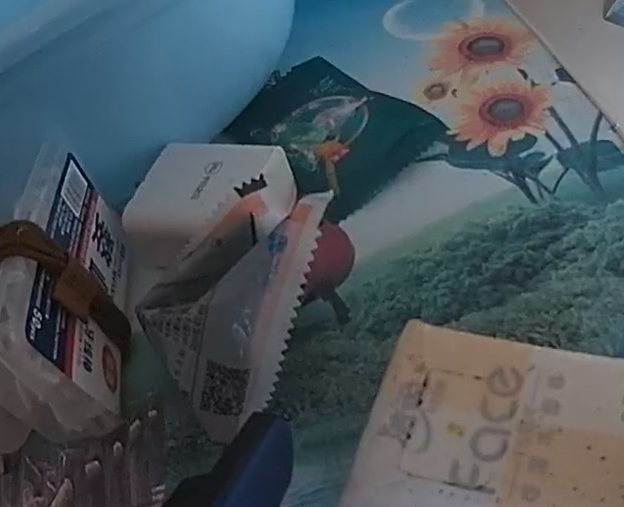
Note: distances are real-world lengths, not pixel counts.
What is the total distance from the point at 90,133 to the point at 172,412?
9.3 centimetres

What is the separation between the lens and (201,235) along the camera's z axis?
0.169 m

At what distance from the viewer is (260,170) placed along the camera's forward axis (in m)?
0.174

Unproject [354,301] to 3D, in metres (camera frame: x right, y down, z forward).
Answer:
(0.012, 0.013, 0.165)

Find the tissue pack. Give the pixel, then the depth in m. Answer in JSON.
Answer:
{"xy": [515, 457], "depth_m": 0.102}

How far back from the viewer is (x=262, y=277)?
0.137 m

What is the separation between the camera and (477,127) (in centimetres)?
19.6

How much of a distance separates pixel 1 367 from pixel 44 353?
12mm

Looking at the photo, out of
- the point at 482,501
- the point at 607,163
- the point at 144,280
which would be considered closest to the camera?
the point at 482,501

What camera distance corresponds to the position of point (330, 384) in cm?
15.0

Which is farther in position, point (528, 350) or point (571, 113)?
point (571, 113)

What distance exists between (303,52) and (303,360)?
163mm

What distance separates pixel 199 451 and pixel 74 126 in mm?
107

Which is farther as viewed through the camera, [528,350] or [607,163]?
[607,163]

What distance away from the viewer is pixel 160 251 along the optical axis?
0.602 ft

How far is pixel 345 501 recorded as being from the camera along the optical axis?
110mm

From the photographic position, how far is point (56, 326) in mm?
140

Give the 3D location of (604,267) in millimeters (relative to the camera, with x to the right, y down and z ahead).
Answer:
(81, 4, 146)
